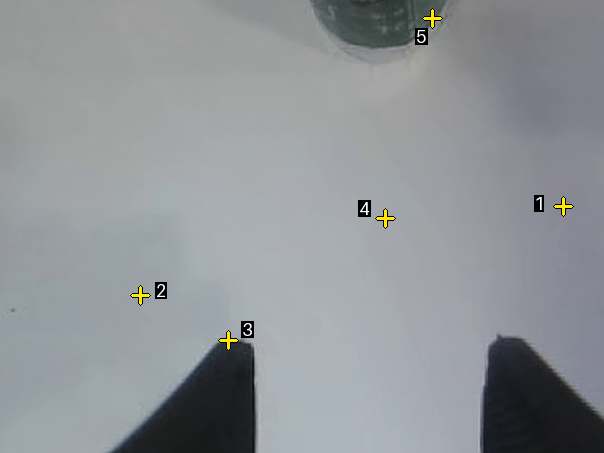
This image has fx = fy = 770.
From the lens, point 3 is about 338 millimetres away.
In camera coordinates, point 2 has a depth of 350 millimetres.
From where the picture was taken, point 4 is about 331 millimetres away.
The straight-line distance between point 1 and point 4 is 75 millimetres.
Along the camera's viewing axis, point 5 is 302 millimetres out.
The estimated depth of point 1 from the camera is 316 millimetres.
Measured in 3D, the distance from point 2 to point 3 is 46 millimetres.
